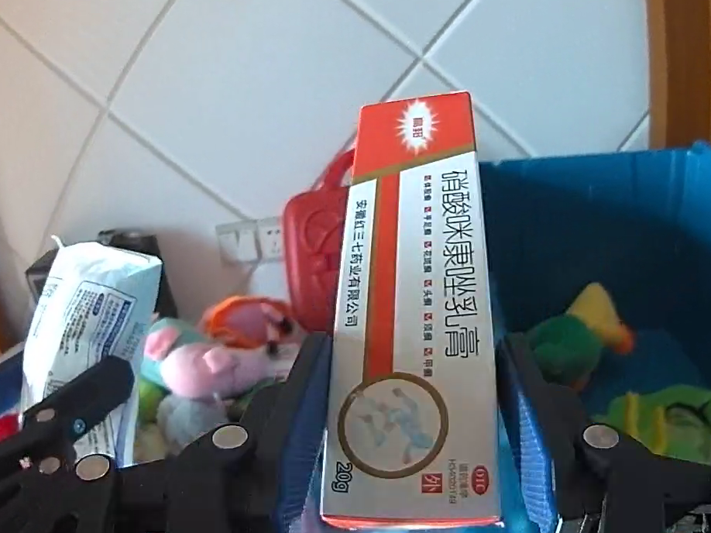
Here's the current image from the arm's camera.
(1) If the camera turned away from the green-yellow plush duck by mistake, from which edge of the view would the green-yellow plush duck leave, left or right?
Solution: right
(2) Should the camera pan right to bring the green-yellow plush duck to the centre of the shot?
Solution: yes
